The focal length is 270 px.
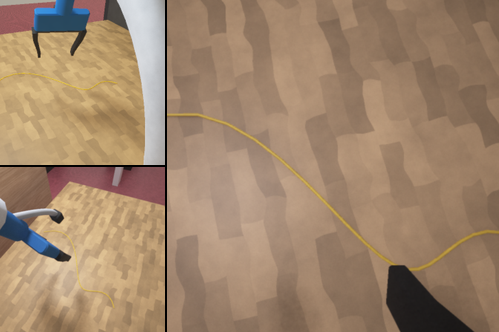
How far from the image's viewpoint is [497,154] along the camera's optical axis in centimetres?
32.0

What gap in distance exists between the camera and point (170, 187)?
271 mm

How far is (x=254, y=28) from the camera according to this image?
0.332m

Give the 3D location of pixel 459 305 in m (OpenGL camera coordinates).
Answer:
(0.122, -0.136, -0.274)

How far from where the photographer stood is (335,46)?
33.6 centimetres

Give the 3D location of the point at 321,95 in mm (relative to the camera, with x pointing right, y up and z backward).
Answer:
(-14, 83, -317)

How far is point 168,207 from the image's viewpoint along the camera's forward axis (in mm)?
265

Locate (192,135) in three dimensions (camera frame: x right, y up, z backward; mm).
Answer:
(-159, 35, -288)

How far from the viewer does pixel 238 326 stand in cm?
24.6

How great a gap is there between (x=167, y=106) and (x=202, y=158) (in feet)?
0.260

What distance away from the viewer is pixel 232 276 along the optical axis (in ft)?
0.840

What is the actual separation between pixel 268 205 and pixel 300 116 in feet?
0.354

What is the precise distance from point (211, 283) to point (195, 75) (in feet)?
0.778

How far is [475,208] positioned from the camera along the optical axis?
0.988 ft

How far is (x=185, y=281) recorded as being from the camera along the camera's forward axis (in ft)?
0.819
